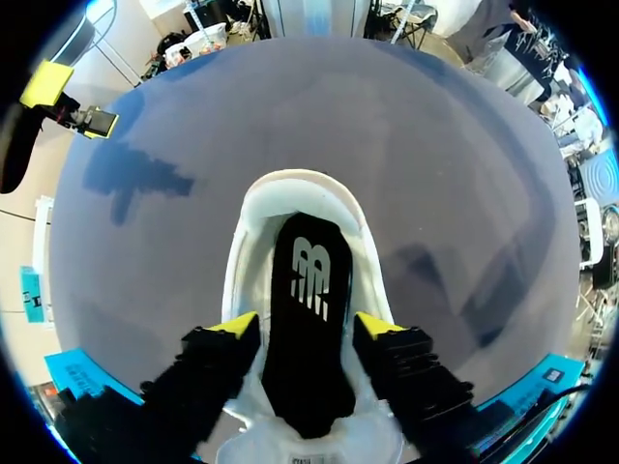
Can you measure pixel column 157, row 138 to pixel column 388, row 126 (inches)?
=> 12.8
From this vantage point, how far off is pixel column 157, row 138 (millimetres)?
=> 221
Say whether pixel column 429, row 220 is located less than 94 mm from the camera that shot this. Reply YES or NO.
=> NO.
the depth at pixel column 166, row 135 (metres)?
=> 0.220
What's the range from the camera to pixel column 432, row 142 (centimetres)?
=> 19.9
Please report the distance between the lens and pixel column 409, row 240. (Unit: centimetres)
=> 18.6
